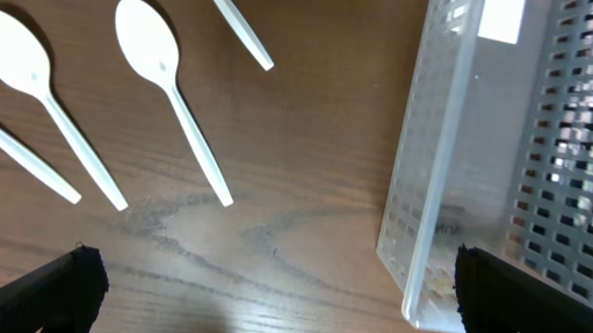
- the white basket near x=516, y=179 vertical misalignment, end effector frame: 0.096 m down.
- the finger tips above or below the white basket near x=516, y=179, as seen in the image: Below.
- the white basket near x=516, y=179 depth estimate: 0.308 m.
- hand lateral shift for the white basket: 0.199 m right.
